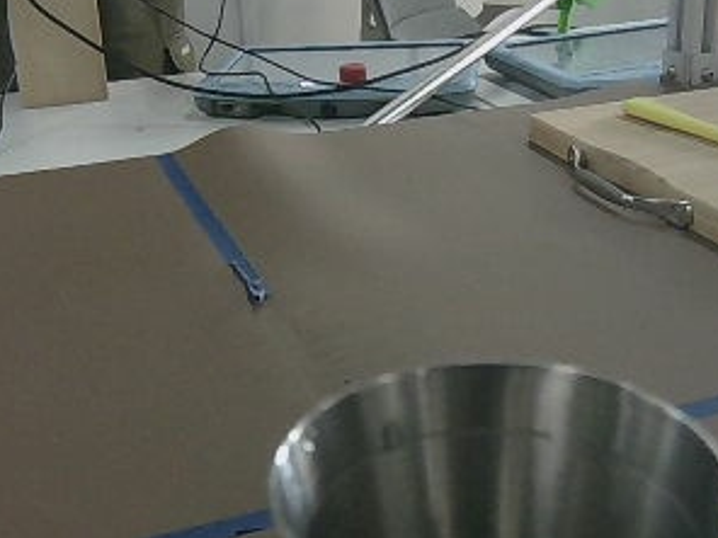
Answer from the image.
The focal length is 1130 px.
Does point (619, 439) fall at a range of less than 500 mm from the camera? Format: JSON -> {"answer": true}
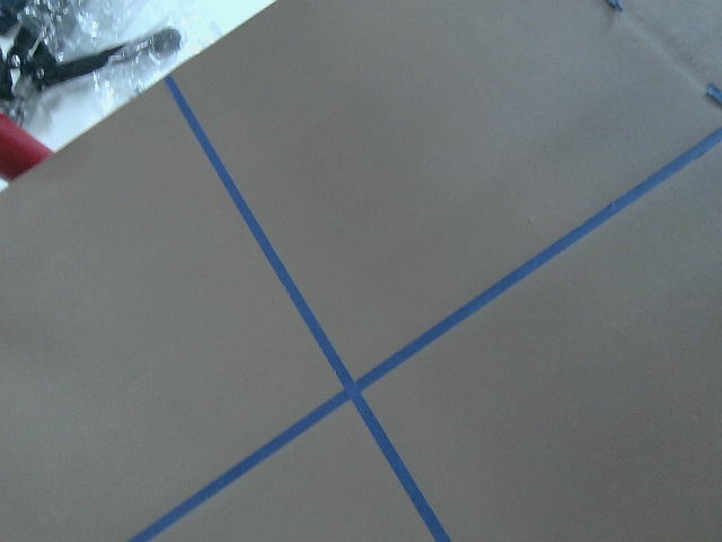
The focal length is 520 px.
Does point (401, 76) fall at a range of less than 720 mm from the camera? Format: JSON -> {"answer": true}
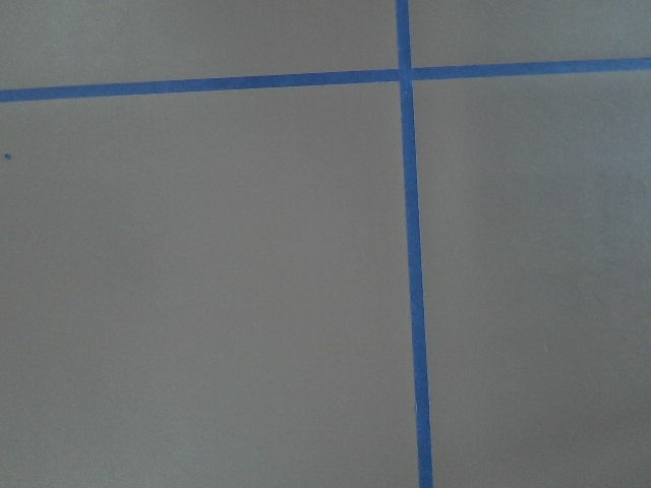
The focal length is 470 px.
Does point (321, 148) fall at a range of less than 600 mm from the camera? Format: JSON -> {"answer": true}
